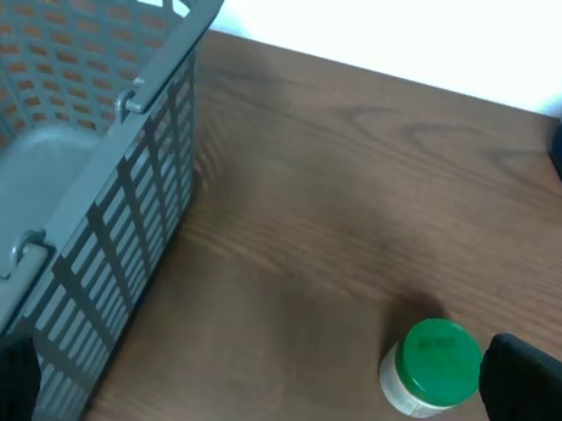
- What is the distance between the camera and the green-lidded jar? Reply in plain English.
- Roughly 37.2 cm from the viewpoint.
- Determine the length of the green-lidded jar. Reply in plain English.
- Roughly 9.3 cm.
